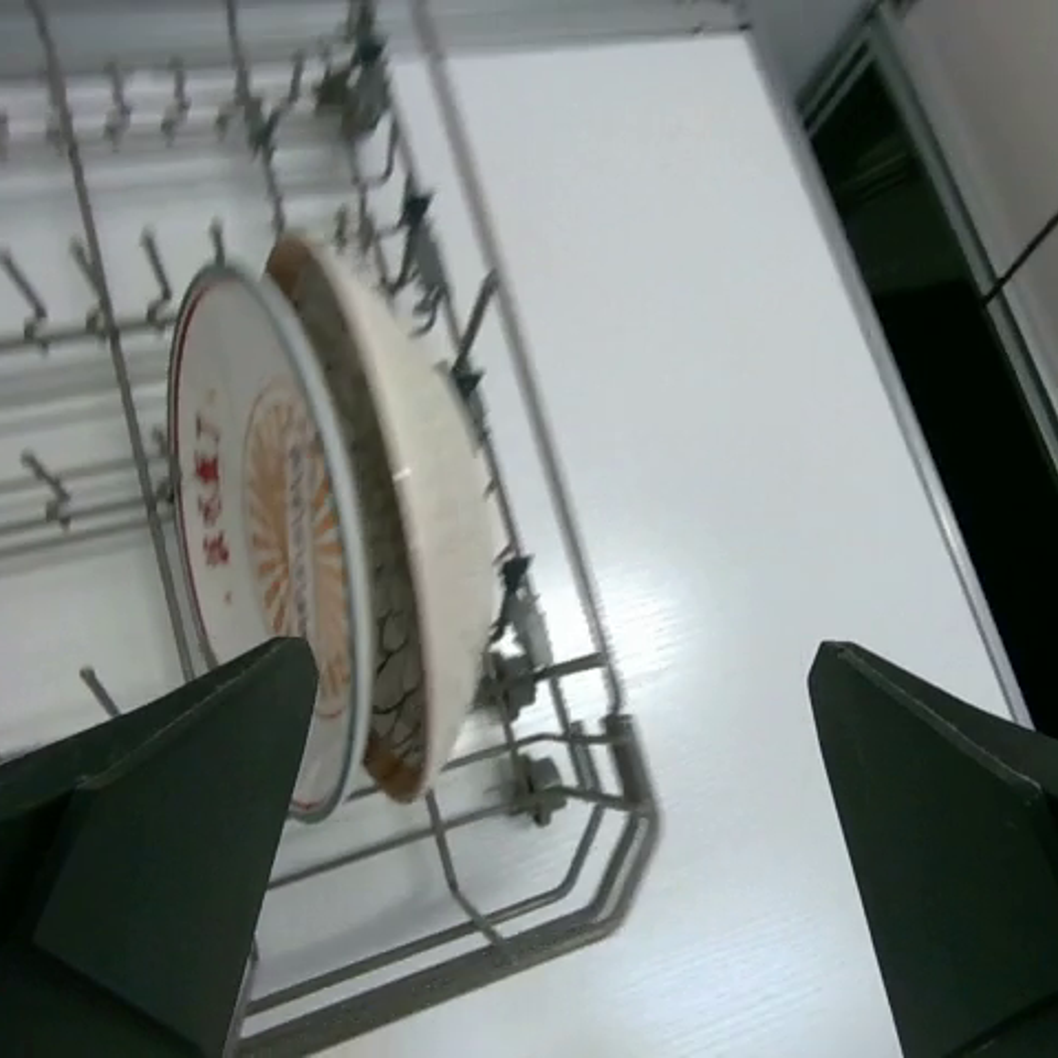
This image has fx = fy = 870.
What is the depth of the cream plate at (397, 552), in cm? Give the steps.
True size ≈ 14.6 cm
Opposite edges: (358, 272), (452, 750)
Size in pixels = √((452 − 358)² + (750 − 272)²) = 487 px
Distance = focal length × true size / size in pixels = 870 × 14.6 / 487 = 26.1 cm
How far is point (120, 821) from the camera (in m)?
0.09
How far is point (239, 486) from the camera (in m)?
0.36
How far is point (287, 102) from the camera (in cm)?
46.1
